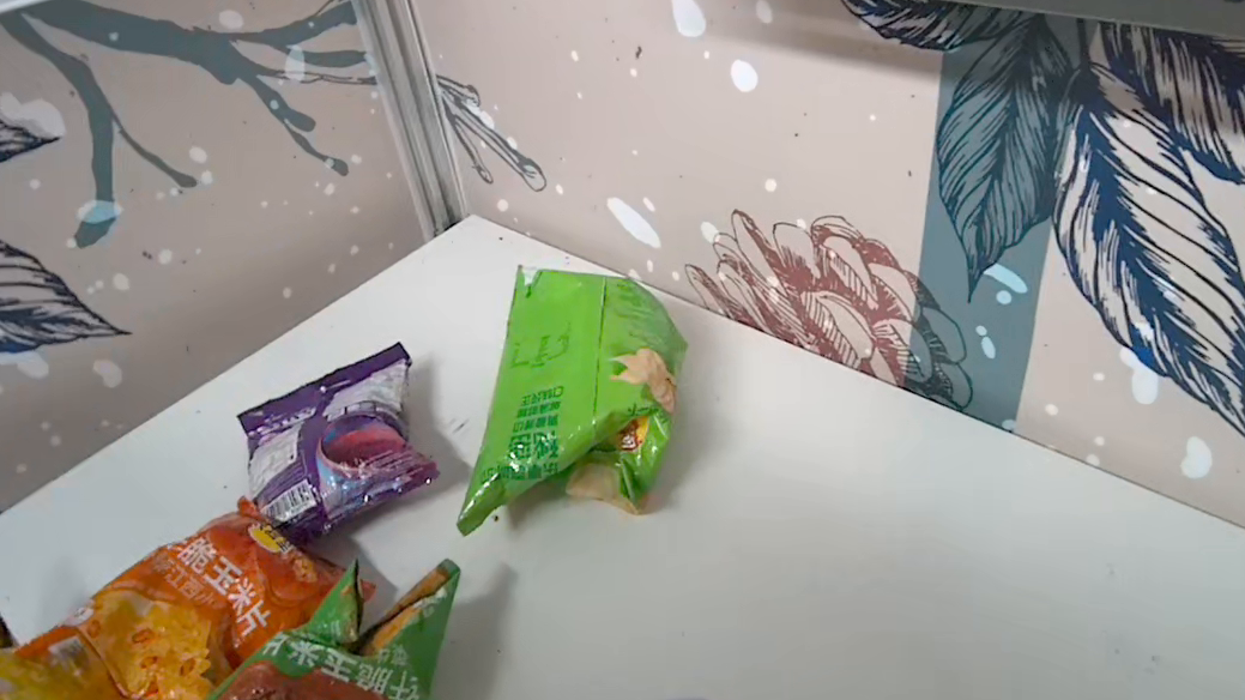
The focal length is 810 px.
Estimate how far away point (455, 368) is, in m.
0.690
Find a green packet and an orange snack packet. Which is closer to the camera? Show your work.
Green packet: pixel (580, 412), depth ≈ 52.8 cm
Orange snack packet: pixel (229, 587), depth ≈ 47.2 cm
Comparison: 47.2 < 52.8
Answer: orange snack packet
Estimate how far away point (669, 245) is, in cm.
74.1
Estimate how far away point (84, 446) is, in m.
0.704
